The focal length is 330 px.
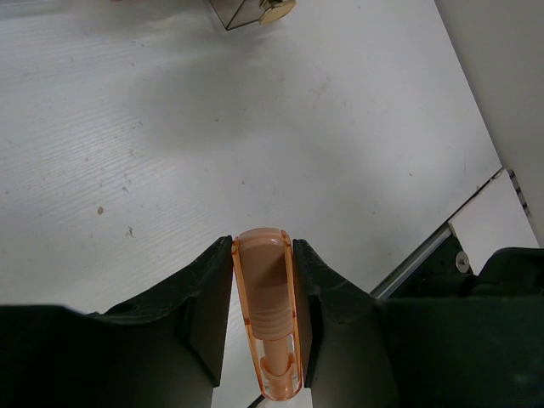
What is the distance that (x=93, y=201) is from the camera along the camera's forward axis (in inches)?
9.99

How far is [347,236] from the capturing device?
1.219 feet

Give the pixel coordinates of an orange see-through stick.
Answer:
(264, 297)

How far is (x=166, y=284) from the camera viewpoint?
0.092 metres

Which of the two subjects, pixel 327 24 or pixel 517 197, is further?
pixel 517 197

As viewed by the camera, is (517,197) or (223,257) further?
(517,197)

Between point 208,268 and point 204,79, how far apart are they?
0.254 meters

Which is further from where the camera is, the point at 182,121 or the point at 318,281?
the point at 182,121

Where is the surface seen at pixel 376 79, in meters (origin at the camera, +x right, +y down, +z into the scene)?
(0.132, -0.168, 0.429)

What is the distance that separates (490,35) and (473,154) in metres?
0.176

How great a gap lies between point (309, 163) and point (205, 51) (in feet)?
0.498

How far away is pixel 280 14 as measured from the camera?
0.322 metres

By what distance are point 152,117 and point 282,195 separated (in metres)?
0.141

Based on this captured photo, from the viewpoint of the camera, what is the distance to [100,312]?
0.246 metres

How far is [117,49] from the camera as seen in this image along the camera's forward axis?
277mm

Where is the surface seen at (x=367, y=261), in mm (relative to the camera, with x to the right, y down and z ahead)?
(107, 60, 382)

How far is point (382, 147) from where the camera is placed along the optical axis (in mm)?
417

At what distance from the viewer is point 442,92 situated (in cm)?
49.7
